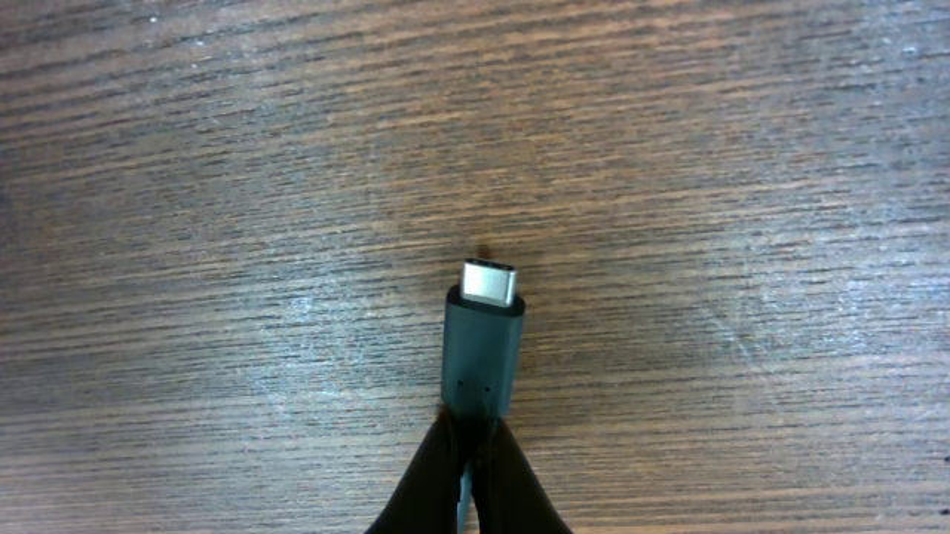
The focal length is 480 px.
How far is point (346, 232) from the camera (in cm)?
7.5
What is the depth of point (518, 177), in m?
0.07
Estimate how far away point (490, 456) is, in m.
0.08
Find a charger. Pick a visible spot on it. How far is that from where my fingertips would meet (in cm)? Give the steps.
Where the fingertips would meet: at (469, 442), depth ≈ 9.5 cm
Charger: at (486, 349), depth ≈ 8.0 cm
Forward = object depth − fingertip depth = 8.0 − 9.5 = -1.5 cm
Right of the fingertips ≈ 0.3 cm
Down from the fingertips ≈ -2.1 cm
Total distance = √(forward² + right² + down²) = √((-1.5)² + 0.3² + (-2.1)²) = 2.6 cm
